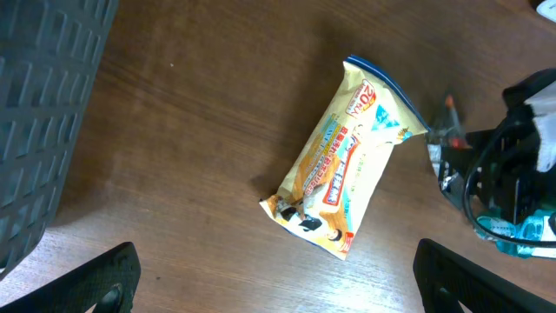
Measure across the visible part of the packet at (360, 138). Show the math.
True span ≈ 19.6 cm
Endpoints: (301, 236), (394, 82)
Apparent span = √((394 - 301)² + (236 - 82)²) = 180 px
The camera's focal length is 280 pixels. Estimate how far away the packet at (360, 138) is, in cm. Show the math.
Distance = focal length × true span / apparent span = 280 × 19.6 / 180 = 30.5 cm
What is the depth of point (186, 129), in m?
0.317
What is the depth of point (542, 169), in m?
0.251
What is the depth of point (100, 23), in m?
0.243
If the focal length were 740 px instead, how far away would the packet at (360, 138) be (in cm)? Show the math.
Distance = focal length × true span / apparent span = 740 × 19.6 / 180 = 80.6 cm
